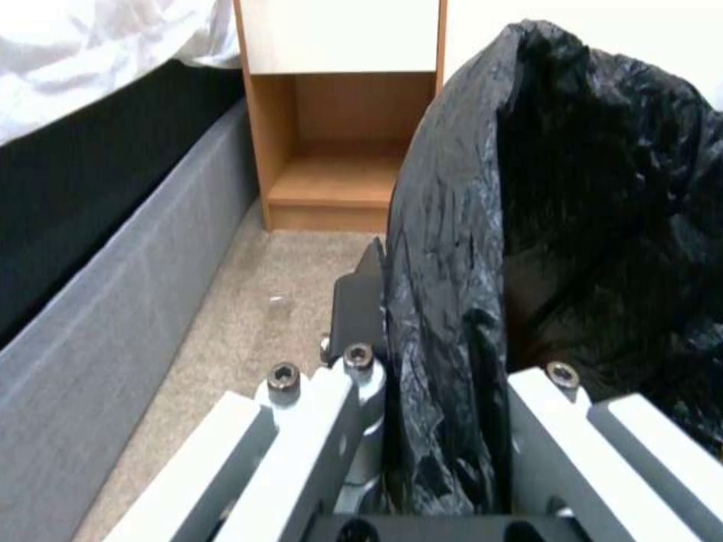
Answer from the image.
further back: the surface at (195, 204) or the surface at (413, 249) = the surface at (195, 204)
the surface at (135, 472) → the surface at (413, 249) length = 54.1 cm
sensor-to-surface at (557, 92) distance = 15.1 cm
